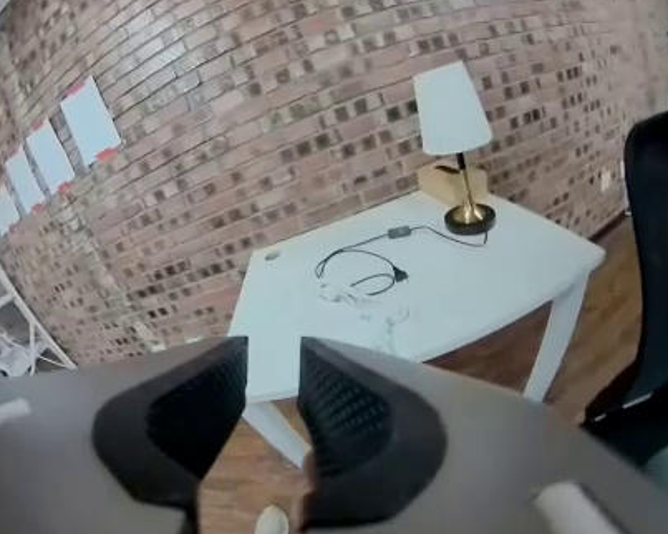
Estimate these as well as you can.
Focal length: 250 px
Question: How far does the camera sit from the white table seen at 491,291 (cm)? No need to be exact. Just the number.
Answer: 45

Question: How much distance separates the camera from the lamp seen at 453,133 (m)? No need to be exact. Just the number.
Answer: 0.47

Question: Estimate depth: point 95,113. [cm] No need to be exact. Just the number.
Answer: 53

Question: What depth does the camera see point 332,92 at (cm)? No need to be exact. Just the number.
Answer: 69

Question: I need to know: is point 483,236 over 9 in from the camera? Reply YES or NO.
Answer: YES

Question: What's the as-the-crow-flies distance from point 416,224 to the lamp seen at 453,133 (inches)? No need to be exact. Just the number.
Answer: 12

